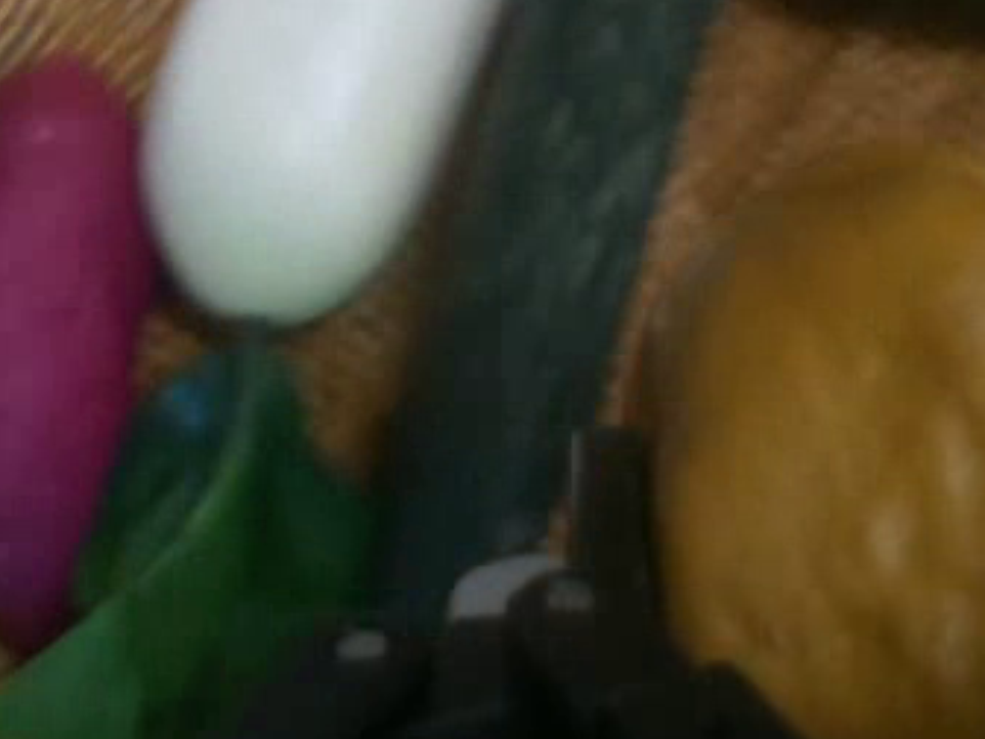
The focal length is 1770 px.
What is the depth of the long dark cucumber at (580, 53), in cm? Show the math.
Actual span ~ 3.6 cm
Edges: (509, 30), (687, 88)
Apparent span = sqrt((687 - 509)**2 + (88 - 30)**2) = 187 px
Distance = focal length * actual span / apparent span = 1770 * 3.6 / 187 = 34.1 cm
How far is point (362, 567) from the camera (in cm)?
34.0
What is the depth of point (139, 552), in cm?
32.8
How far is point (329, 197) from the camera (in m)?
0.338
